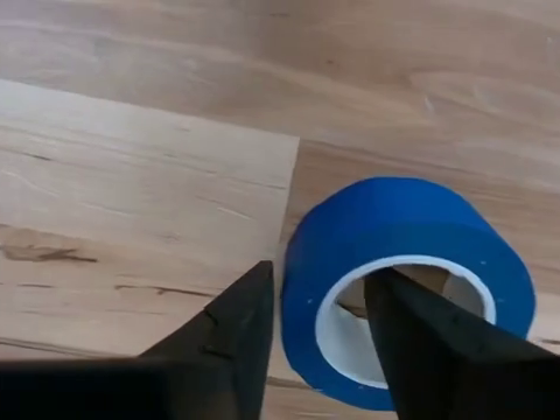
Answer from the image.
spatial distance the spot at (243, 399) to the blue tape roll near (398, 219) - 2.0 inches
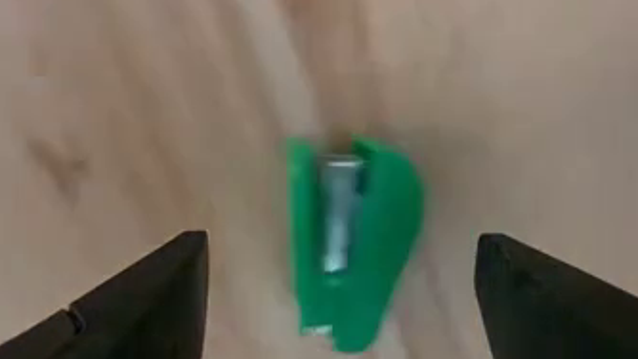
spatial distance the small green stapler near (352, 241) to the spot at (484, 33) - 2.1 inches
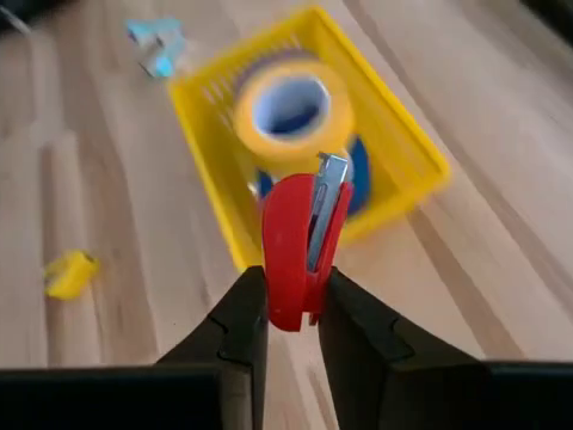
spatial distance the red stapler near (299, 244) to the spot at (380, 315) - 1.1 inches
